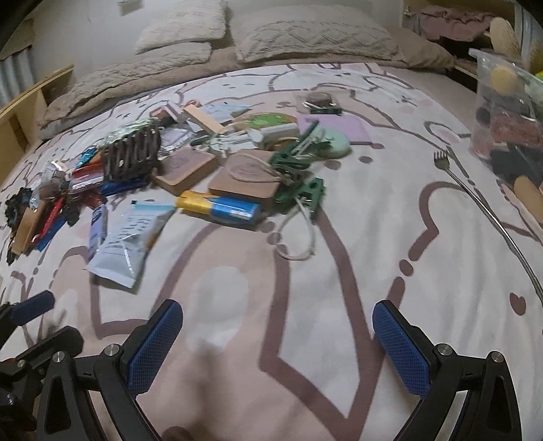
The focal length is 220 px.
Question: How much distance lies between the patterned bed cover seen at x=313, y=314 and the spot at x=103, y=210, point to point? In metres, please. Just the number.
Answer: 0.253

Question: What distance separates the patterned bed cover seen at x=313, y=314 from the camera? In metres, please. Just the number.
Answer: 0.128

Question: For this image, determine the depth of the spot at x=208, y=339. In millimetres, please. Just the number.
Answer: 123

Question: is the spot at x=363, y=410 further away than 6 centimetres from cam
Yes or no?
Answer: yes

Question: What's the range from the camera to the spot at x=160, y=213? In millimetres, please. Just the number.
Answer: 195

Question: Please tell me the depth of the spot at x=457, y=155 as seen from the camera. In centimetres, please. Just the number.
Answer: 25.2

